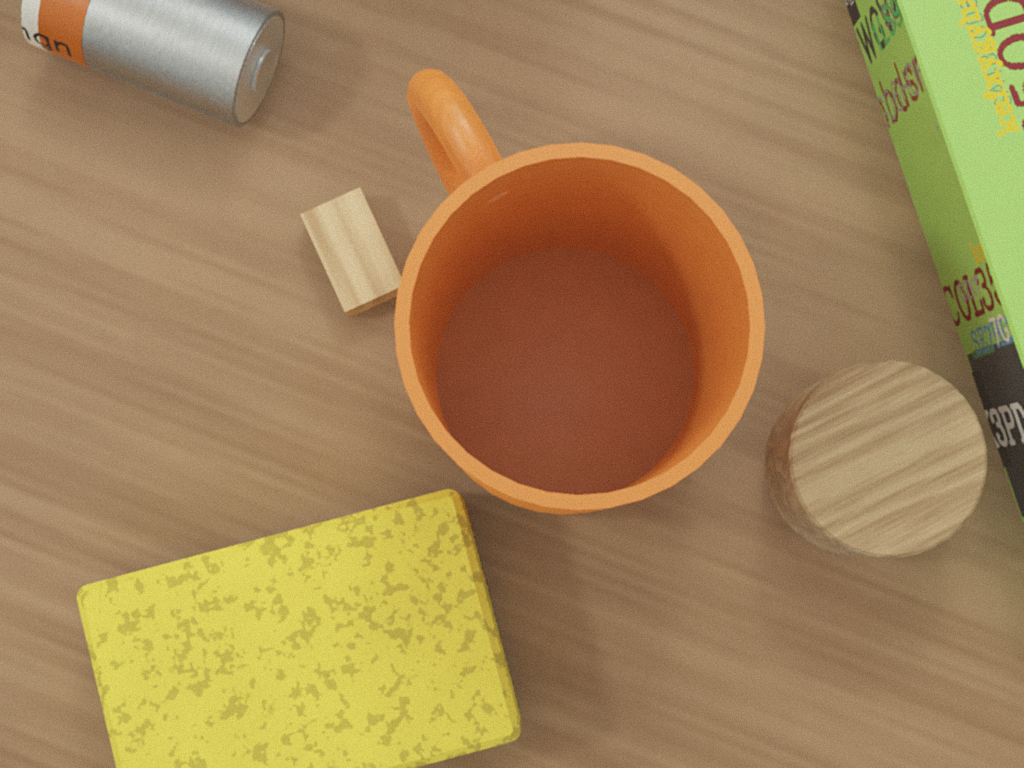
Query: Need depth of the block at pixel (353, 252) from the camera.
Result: 40.2 cm.
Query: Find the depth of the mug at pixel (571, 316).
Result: 40.7 cm.
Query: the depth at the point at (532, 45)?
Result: 41.8 cm.
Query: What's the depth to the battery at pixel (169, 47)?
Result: 38.6 cm.
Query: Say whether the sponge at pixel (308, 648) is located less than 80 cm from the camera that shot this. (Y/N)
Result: Y.
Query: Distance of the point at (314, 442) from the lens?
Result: 40.8 cm.
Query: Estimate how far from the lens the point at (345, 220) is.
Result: 40.3 cm.
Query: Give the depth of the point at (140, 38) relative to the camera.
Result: 38.7 cm.
